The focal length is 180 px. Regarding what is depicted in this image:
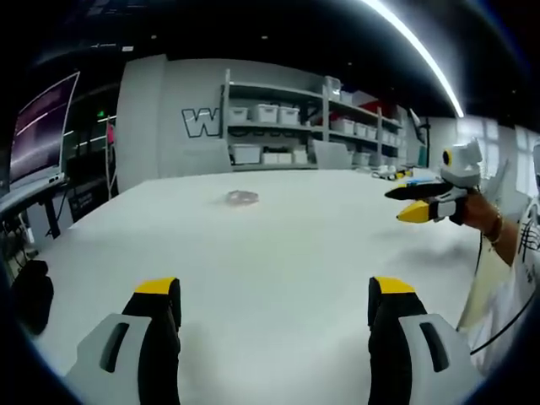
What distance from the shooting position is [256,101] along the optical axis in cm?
259.1

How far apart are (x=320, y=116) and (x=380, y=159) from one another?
5.324ft

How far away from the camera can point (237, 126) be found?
2.196m

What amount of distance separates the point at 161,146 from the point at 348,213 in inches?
109.70

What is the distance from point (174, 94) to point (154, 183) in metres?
2.241

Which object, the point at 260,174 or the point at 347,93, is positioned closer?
the point at 260,174

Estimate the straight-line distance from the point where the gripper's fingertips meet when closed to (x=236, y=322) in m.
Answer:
0.055

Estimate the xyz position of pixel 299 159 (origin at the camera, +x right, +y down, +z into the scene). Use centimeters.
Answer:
(44.1, -70.5, 285.5)

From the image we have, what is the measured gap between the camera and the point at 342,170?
4.487 ft

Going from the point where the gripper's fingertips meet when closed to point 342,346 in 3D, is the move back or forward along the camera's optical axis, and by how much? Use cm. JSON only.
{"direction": "back", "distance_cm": 3.3}

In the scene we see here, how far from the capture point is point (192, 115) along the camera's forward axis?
7.785 feet

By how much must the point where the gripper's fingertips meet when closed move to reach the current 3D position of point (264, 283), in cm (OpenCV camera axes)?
(-0.6, 3.3, 4.6)

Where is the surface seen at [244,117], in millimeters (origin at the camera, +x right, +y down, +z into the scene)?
(-394, -1156, 2240)

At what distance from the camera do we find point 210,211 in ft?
1.277

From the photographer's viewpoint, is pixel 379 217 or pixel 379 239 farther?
pixel 379 217

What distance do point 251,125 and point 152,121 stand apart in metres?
1.486

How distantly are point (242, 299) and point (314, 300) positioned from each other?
66mm

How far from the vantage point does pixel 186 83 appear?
215.9 cm

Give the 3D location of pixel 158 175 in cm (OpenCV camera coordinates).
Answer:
(-167.9, -39.5, 220.8)

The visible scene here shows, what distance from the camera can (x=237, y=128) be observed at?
2.556 m

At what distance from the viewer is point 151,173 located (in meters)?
2.126

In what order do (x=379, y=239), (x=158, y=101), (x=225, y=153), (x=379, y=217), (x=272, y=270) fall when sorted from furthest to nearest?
(x=158, y=101), (x=225, y=153), (x=379, y=217), (x=379, y=239), (x=272, y=270)

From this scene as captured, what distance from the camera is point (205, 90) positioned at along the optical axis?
234.6 centimetres

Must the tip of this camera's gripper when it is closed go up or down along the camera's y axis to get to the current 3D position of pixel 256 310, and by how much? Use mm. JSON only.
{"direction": "down", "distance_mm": 43}

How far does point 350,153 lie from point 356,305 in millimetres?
3395

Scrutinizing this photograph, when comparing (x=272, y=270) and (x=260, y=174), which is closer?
(x=272, y=270)

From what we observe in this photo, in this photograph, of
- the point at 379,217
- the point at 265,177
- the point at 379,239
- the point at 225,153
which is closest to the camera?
the point at 379,239
